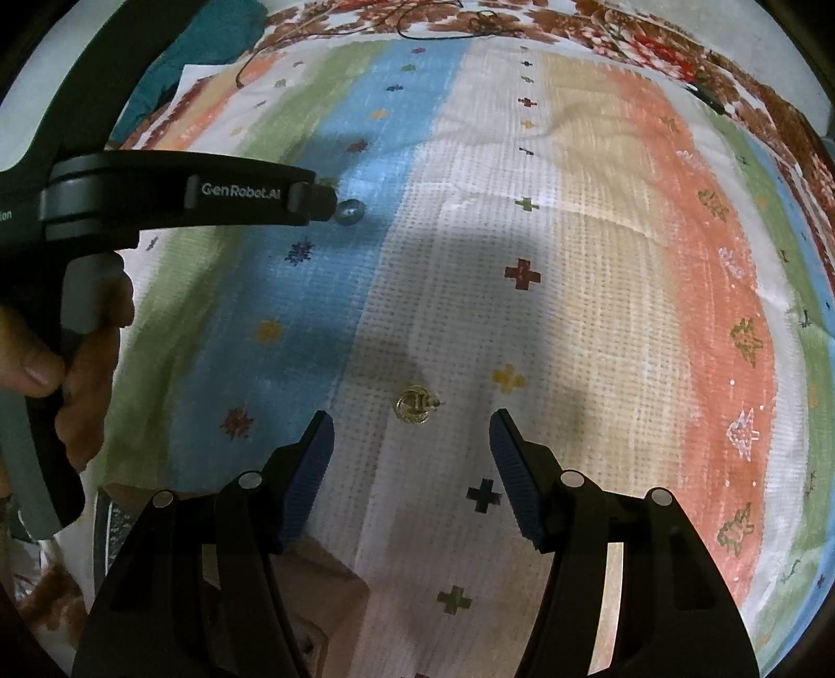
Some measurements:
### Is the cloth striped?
Yes, it is

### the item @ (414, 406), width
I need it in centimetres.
1.8 cm

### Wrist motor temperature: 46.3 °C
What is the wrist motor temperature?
46.3 °C

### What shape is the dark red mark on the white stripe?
A cross

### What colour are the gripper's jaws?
Black

